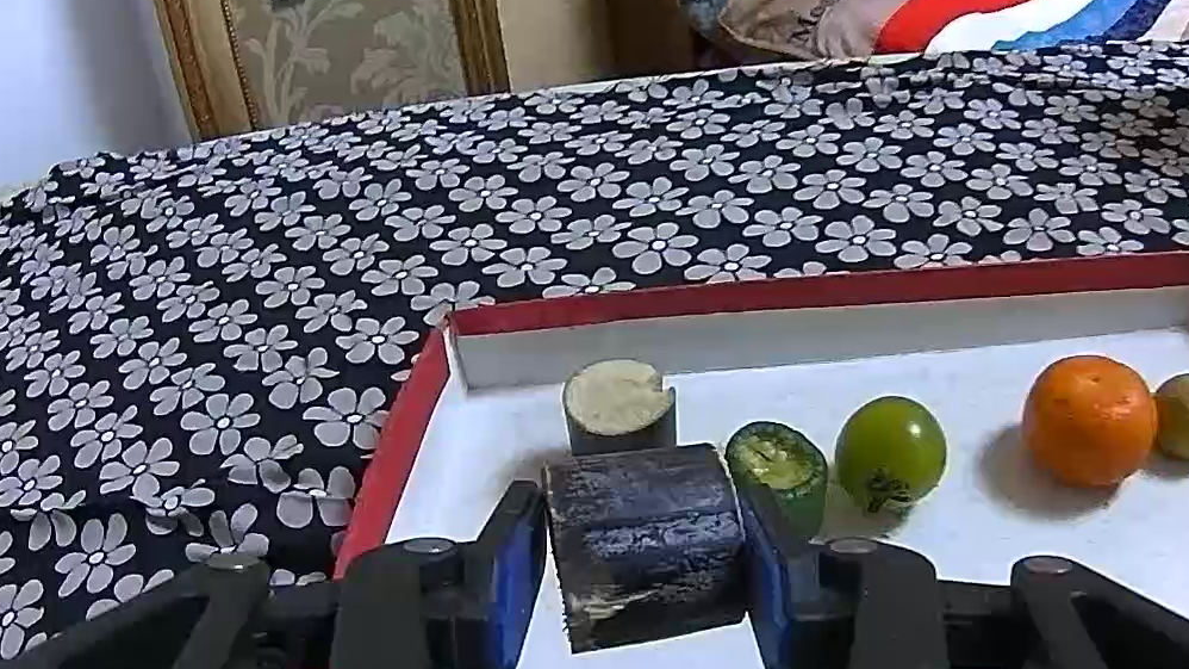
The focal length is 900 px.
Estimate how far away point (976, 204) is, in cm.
42.6
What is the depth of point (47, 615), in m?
0.246
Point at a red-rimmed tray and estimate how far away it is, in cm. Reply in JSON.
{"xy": [840, 293], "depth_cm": 31.3}
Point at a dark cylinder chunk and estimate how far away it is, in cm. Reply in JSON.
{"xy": [643, 540], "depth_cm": 12.8}
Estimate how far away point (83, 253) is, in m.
0.484
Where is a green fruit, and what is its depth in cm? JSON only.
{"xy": [890, 453], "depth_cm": 24.7}
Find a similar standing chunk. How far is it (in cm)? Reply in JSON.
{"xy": [620, 409], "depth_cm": 26.6}
